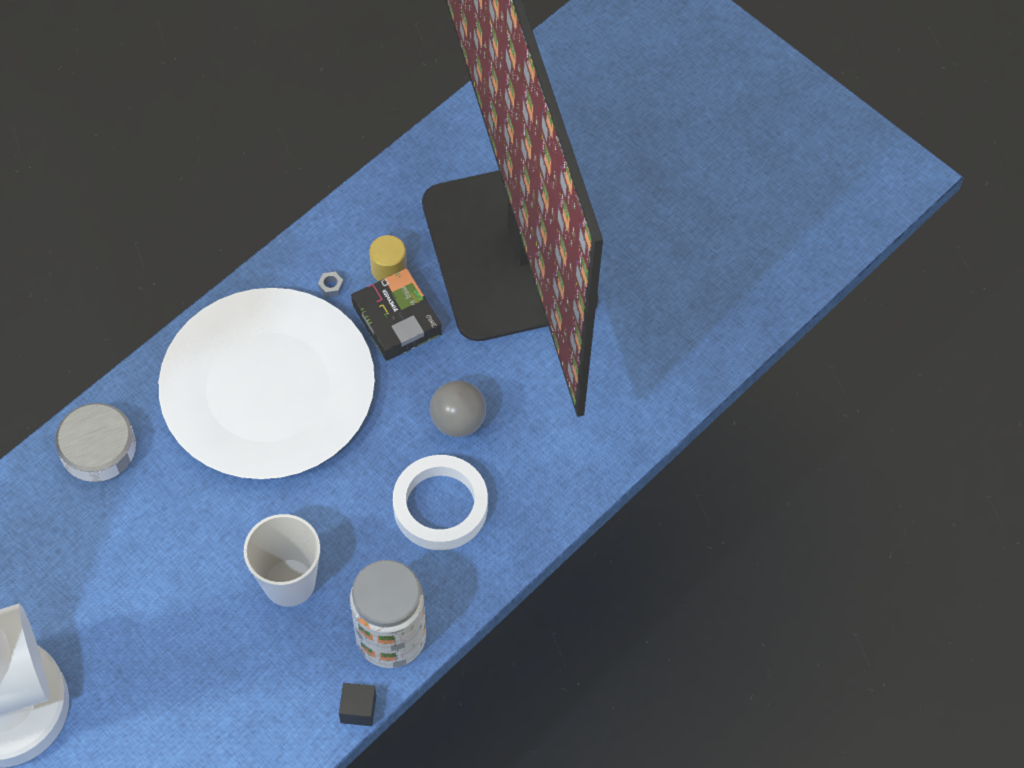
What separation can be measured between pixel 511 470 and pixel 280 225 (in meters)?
0.999

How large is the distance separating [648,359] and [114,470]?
61.9cm

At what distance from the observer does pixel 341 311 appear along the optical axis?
2.298m

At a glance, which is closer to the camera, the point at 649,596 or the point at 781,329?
the point at 781,329

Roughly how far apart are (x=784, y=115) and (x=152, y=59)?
1226 mm

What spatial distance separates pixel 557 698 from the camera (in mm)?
2726

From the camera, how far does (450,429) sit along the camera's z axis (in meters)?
2.186

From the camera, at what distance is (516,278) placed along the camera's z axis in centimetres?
231.1

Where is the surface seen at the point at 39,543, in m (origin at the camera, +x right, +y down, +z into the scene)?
(-0.518, 0.175, 2.158)

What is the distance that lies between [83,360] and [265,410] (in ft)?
2.672

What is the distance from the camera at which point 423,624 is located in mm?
2056

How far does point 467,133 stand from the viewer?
95.14 inches

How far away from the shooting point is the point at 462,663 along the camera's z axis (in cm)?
274.8

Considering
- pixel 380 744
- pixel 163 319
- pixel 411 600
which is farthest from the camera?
pixel 163 319

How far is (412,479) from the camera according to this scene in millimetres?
2174

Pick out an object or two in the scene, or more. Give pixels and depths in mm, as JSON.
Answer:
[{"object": "ball", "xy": [458, 408], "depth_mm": 2175}, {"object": "can", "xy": [95, 442], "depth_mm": 2177}]

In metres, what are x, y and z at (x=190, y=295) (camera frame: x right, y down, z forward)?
(-0.493, -0.136, 3.013)

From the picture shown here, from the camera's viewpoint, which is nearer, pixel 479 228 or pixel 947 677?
pixel 479 228
